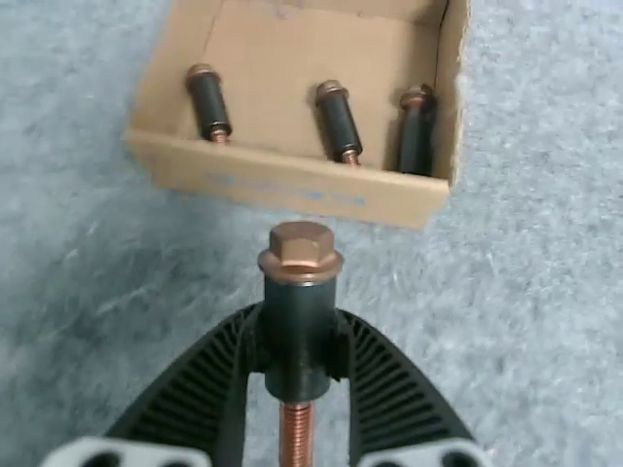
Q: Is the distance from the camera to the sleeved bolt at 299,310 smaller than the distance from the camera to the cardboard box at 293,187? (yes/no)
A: yes
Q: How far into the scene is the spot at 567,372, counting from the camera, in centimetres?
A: approximately 21.3 centimetres
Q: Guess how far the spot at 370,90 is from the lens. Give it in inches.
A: approximately 10.8 inches
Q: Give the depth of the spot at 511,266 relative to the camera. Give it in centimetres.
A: approximately 23.3 centimetres
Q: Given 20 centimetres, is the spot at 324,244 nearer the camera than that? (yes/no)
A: yes
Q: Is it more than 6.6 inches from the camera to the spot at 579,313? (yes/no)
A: yes
